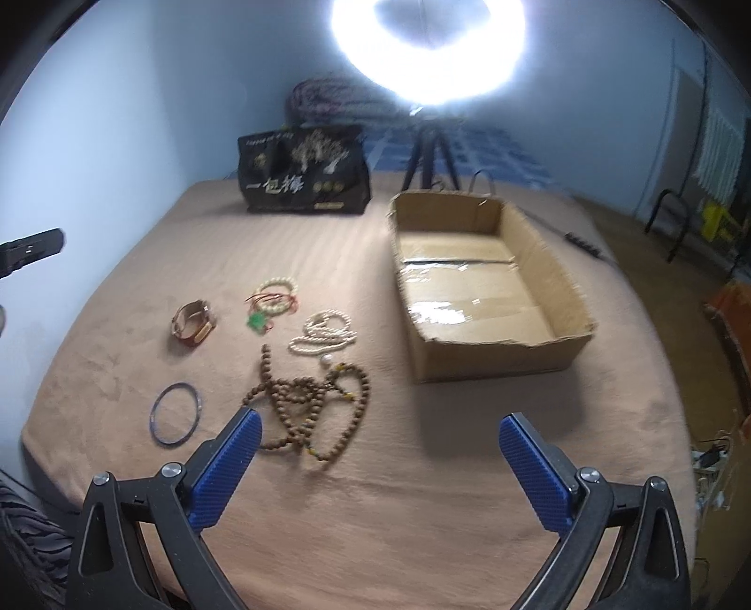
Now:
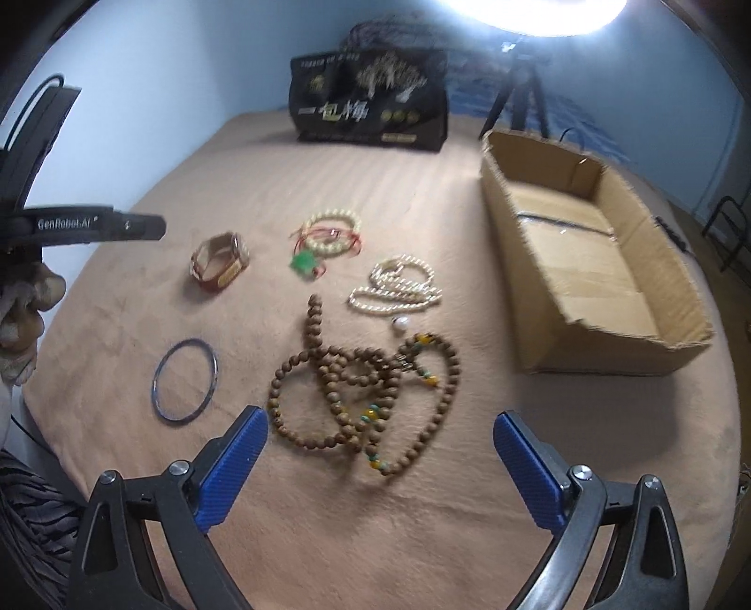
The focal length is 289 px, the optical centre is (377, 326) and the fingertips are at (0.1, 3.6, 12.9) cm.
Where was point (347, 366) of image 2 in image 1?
[290, 391]
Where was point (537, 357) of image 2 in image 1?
[420, 372]
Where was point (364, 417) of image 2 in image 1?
[305, 424]
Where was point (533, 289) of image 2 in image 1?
[410, 323]
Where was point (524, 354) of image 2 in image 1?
[416, 371]
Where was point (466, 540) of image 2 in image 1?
[388, 508]
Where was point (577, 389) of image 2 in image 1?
[469, 391]
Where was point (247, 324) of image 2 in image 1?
[219, 370]
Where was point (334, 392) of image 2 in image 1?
[283, 409]
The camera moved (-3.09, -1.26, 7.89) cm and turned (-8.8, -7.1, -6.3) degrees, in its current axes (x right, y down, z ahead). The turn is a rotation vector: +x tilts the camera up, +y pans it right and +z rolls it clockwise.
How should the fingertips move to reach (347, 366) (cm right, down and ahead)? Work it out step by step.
In image 1: (290, 391)
Lens distortion: too large to triangulate
Depth ≈ 18.1 cm
Right of the camera = (x - centre x) × depth / focal length = (347 - 377) × 18.1 / 289 = -1.9 cm
Down from the camera = (y - centre y) × depth / focal length = (366 - 326) × 18.1 / 289 = 2.5 cm
Offset = (right, down, depth) - fingertips = (-1.9, 2.5, 18.1) - (0.1, 3.6, 12.9) = (-2.0, -1.1, 5.2) cm
Is that point where the fingertips would close? no
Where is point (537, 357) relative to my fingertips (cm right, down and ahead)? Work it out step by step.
In image 1: (420, 372)
Lens distortion: too large to triangulate
Depth ≈ 14.8 cm
Right of the camera ≈ 9.2 cm
Down from the camera ≈ 1.8 cm
Offset = (right, down, depth) - fingertips = (9.2, 1.8, 14.8) - (0.1, 3.6, 12.9) = (9.1, -1.8, 1.9) cm
Is that point where the fingertips would close? no
